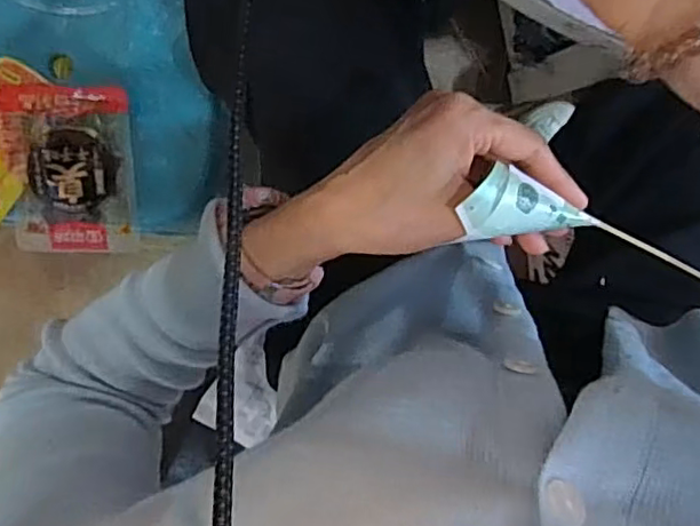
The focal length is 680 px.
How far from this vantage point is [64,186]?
56.3 cm

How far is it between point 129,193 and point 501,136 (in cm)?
37.6

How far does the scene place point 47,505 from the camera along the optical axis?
0.273 meters

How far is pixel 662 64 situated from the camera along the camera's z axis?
190mm

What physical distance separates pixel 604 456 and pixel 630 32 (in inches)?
5.40

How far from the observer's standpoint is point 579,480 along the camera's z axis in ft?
0.735

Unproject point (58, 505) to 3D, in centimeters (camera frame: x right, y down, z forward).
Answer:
(-11.6, 9.7, 27.2)

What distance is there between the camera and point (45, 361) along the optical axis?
38.3 cm

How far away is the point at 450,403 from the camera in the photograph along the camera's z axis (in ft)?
0.856

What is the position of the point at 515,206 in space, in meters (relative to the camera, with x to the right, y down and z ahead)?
(0.078, -0.027, 0.321)

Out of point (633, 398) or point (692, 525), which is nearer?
point (692, 525)

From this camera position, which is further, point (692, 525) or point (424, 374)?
point (424, 374)

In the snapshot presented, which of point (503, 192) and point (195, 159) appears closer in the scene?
point (503, 192)

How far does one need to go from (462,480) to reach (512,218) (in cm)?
13.9

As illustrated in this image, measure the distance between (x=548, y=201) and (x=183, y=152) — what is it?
361 mm

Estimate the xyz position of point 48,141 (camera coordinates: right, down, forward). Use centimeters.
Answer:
(-24.5, -9.9, 55.0)

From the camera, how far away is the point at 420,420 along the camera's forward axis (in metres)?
0.254

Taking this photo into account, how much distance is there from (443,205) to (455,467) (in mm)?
127

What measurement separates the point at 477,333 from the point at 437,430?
13.3cm

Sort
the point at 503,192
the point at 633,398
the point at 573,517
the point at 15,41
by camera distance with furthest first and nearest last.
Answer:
the point at 15,41 > the point at 503,192 > the point at 633,398 > the point at 573,517

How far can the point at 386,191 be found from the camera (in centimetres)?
31.1

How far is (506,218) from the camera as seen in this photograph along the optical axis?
1.058 ft

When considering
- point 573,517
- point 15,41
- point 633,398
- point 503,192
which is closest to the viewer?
point 573,517
